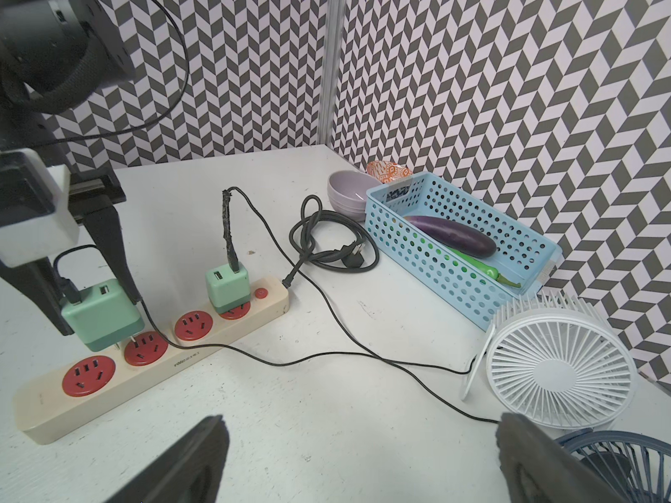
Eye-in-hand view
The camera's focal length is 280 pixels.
Prompt: Is the surface at (97,112) further back in the scene than the surface at (298,340)?
Response: yep

Prompt: Say whether the surface at (479,44) is located less than 1100 mm from the camera that shot this.
Response: yep

Prompt: The surface at (143,168) vs the surface at (641,278): is the first one farther from the camera?
Response: yep

Prompt: The surface at (436,273) vs the surface at (373,96), which is nearer the lens?
Response: the surface at (436,273)

Prompt: What's the distance between the surface at (298,340) and the surface at (97,112) (millimetres)? A rough figure will do.
Response: 588 mm

